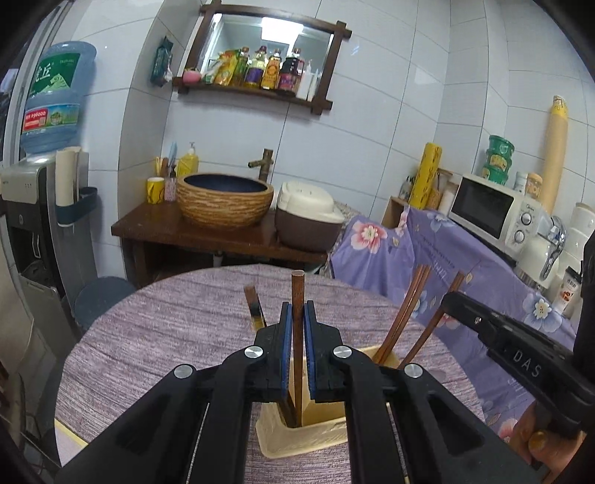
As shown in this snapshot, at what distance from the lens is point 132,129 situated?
58.1 centimetres

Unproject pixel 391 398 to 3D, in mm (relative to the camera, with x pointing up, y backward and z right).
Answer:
(-52, -63, 33)

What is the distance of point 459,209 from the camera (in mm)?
850

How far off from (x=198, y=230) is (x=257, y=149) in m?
0.53

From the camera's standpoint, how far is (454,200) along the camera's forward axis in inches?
34.69

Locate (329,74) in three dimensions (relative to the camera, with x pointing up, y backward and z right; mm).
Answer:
(849, -861, 151)

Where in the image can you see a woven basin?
(225, 201)

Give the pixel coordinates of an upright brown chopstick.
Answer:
(298, 290)

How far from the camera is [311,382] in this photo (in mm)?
70

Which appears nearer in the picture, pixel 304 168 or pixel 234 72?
pixel 234 72

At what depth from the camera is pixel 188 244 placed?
68.5 centimetres

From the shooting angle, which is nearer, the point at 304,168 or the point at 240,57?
the point at 240,57

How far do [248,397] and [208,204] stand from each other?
0.70 metres

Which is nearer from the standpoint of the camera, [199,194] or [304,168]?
[199,194]

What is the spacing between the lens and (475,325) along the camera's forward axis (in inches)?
4.55

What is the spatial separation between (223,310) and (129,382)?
23.9cm

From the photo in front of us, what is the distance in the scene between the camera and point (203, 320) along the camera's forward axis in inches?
15.31

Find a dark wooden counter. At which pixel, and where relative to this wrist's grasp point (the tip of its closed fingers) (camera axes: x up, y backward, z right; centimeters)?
(208,231), offset (9.8, -60.7, -30.4)

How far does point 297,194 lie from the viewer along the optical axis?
0.69 m

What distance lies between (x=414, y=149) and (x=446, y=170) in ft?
0.88

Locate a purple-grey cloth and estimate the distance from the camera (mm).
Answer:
[167, 335], 331 mm

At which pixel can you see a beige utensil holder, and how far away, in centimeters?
[298, 436], 14.3 centimeters

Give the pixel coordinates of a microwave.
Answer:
(495, 209)
